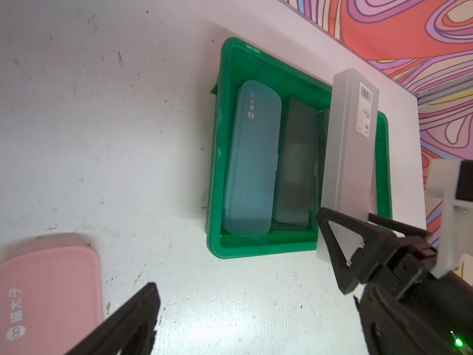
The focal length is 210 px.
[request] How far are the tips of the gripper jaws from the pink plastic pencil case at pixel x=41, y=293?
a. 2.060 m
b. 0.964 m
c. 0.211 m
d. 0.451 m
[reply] c
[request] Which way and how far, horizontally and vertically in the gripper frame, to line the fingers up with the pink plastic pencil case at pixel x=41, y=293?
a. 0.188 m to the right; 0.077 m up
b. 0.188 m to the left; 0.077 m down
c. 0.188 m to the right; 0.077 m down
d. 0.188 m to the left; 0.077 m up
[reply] b
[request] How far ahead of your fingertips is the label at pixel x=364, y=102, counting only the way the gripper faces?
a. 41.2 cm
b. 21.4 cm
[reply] b
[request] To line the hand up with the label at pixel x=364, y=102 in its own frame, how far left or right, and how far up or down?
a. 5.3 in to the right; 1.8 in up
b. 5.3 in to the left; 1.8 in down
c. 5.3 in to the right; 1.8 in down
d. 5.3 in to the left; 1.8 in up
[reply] a
